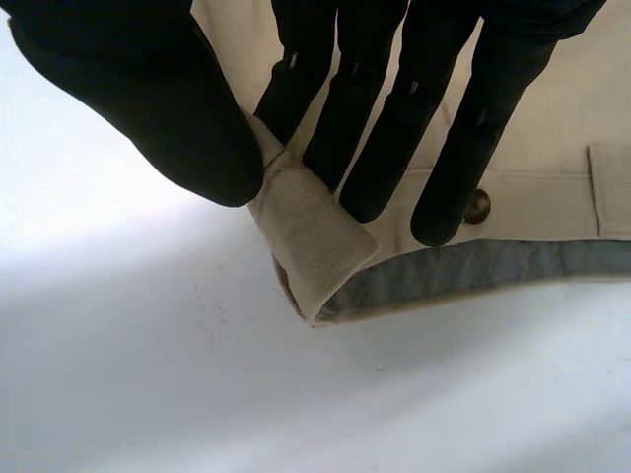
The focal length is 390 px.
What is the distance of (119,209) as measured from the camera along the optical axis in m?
0.19

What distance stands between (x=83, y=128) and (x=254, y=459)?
183 millimetres

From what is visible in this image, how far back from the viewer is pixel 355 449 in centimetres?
19.7

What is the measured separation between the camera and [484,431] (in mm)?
204

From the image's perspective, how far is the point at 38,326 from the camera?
0.599ft

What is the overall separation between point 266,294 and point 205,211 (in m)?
0.05

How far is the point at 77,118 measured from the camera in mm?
186

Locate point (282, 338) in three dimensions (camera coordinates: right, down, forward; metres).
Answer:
(-0.015, 0.053, 0.195)

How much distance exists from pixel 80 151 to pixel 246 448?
0.17 metres

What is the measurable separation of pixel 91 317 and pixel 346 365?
12.7cm

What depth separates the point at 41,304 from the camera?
0.18m

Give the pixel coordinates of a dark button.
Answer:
(477, 206)

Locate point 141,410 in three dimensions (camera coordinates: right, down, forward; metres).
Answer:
(-0.082, 0.086, 0.186)

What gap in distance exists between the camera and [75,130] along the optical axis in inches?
7.31

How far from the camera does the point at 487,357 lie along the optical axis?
0.21 m
